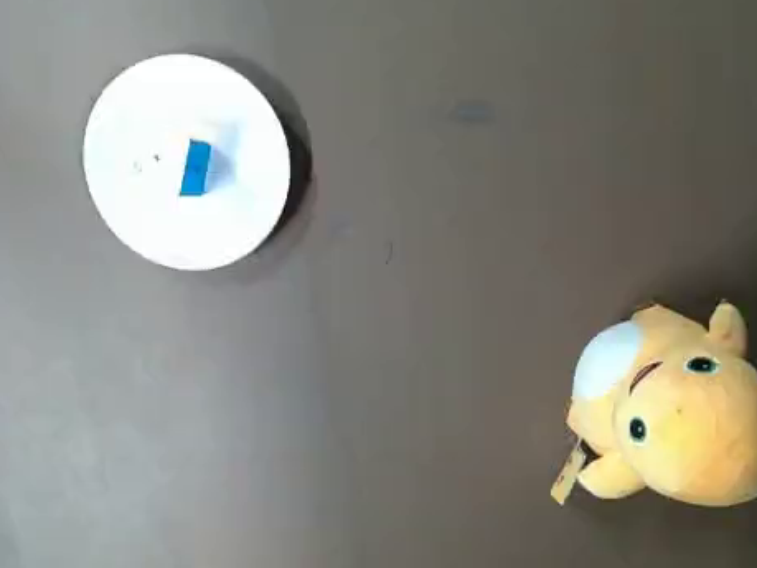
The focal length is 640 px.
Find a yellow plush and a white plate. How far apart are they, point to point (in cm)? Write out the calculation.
Yellow plush: at (673, 415), depth ≈ 41.3 cm
White plate: at (173, 98), depth ≈ 56.6 cm
Offset across the image ≈ 47.9 cm
Depth offset = 56.6 - 41.3 = 15.3 cm
Straight-line distance = √(offset across the image² + depth offset²) = √(47.9² + 15.3²) = 50.3 cm
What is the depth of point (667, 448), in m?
0.416
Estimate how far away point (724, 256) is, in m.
0.604
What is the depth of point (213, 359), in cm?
62.1
